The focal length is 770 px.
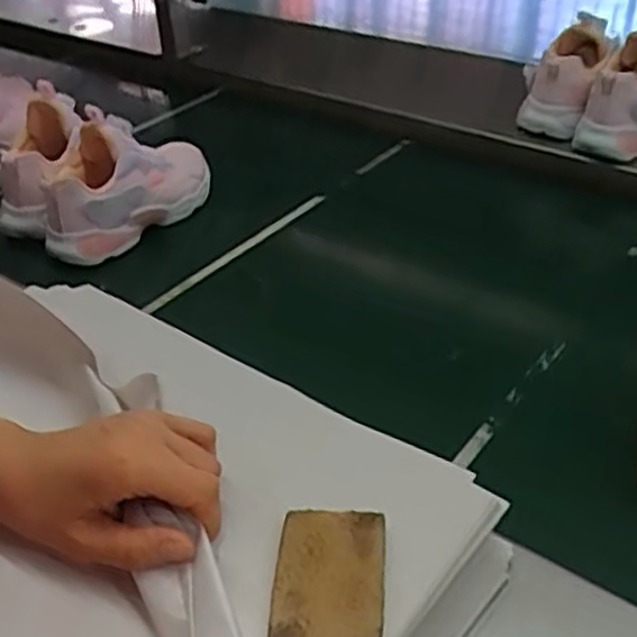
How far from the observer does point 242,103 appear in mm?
1145

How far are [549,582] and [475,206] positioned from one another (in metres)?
0.63

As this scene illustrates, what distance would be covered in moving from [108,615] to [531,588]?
0.769 ft

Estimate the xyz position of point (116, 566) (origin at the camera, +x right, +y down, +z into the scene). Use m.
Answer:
(-0.094, 0.116, 0.355)

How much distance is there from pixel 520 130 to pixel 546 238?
13.4cm

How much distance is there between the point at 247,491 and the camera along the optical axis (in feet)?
1.31

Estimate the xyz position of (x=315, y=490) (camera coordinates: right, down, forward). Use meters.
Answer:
(-0.002, 0.089, 0.398)

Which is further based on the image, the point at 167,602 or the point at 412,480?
the point at 412,480

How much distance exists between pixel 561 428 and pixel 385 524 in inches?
33.71

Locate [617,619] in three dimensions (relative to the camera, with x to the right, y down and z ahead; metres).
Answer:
(0.162, 0.164, 0.418)

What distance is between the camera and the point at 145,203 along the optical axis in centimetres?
75.5

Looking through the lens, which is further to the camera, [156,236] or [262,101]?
[262,101]

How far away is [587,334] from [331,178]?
1.441 feet

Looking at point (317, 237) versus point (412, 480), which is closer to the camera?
point (412, 480)

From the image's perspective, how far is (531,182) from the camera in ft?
2.99

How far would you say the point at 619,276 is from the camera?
96.8cm

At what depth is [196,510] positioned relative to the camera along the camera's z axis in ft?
1.17

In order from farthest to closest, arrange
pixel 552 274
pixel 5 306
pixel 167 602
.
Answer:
pixel 552 274
pixel 5 306
pixel 167 602

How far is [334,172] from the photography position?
111.2 centimetres

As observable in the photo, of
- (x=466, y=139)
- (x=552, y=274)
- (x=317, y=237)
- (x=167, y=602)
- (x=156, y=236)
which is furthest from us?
(x=317, y=237)

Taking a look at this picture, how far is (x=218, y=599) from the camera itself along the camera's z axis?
13.26 inches

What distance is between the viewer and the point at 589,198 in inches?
34.29

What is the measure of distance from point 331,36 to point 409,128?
0.50 metres
